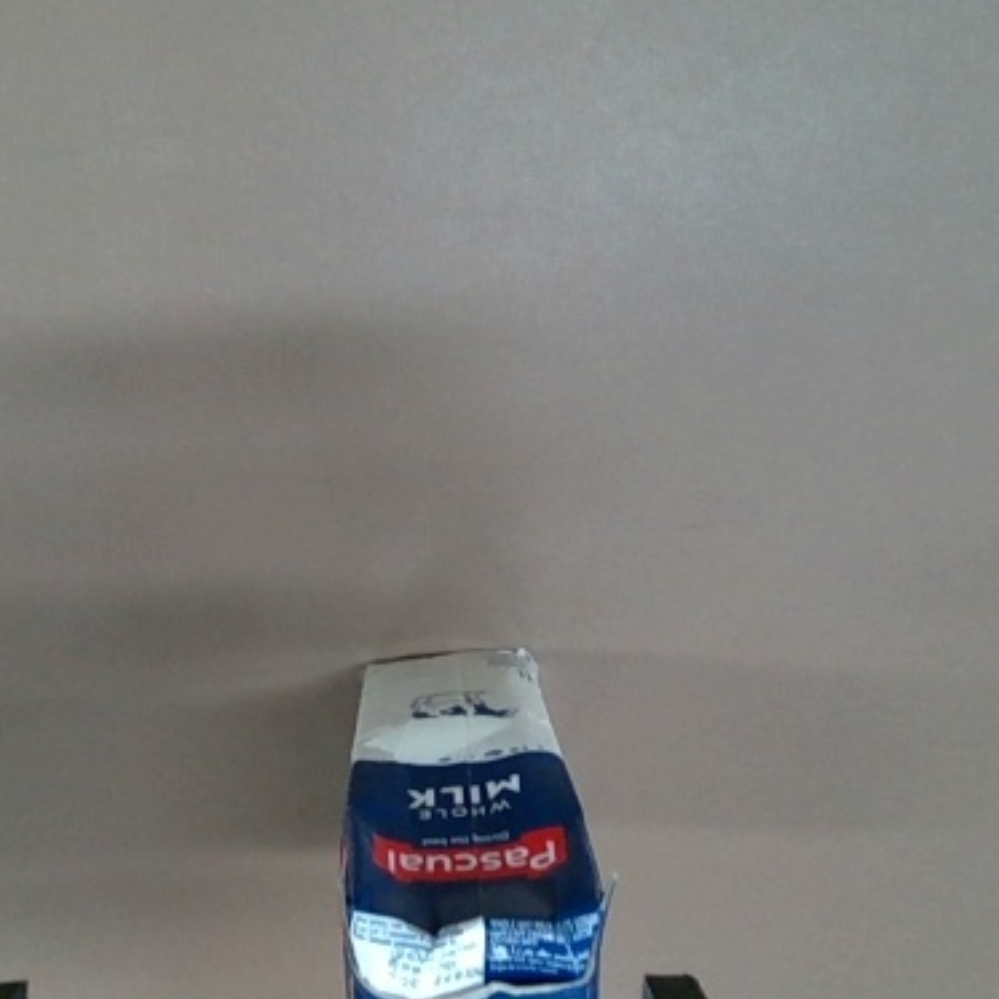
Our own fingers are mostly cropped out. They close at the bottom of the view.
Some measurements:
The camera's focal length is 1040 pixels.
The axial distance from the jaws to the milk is 11.0 centimetres.
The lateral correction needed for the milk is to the right.
